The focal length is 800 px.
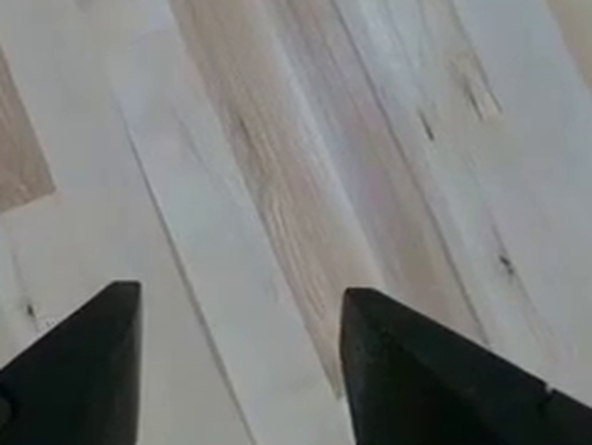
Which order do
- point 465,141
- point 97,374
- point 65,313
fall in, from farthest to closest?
point 465,141, point 65,313, point 97,374

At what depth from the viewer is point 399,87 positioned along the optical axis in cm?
40.8

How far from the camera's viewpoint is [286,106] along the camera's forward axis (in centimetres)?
40.0

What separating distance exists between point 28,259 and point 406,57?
214 mm

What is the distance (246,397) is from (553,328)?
0.501 ft

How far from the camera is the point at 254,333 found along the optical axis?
15.48 inches

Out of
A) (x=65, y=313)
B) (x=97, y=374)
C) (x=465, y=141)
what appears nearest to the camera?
(x=97, y=374)

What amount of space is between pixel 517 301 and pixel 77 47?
250mm

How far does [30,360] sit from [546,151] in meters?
0.372

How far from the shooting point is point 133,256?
38.7cm

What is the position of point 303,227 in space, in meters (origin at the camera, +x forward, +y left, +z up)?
(0.399, -0.002, -0.002)

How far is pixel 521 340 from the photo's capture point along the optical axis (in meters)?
0.410

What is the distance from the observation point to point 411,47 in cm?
40.9

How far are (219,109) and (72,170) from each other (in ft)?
0.261

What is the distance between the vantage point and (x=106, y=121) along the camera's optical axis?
388 millimetres

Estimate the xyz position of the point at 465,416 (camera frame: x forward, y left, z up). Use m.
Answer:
(0.073, -0.014, -0.017)

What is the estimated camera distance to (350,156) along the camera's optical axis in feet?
1.322

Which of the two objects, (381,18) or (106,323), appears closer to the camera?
(106,323)

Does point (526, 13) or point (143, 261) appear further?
point (526, 13)

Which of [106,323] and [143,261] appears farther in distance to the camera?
[143,261]

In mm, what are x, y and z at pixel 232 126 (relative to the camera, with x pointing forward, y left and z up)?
(396, 33, 48)

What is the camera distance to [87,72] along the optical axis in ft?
1.272

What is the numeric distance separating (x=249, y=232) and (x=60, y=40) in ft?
0.445
